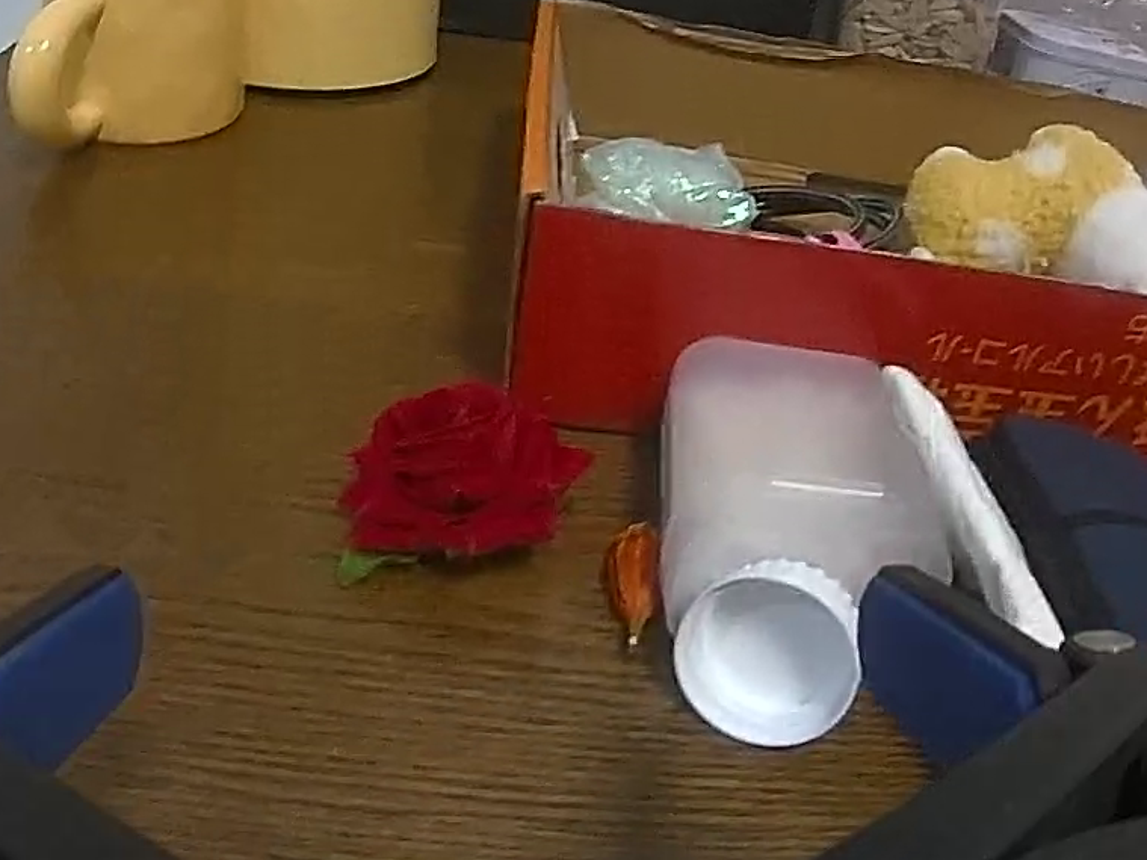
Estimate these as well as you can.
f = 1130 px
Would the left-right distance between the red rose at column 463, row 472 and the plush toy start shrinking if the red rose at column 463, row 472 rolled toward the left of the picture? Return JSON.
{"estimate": "no"}

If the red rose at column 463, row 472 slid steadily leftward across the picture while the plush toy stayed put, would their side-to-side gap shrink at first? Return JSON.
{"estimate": "no"}

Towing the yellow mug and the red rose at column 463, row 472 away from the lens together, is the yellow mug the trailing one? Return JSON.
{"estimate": "no"}

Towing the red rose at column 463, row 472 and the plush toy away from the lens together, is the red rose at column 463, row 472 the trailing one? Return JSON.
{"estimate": "yes"}

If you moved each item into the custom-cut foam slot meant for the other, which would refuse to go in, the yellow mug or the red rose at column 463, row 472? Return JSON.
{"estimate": "the yellow mug"}

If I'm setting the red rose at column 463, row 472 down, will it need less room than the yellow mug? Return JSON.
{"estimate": "yes"}

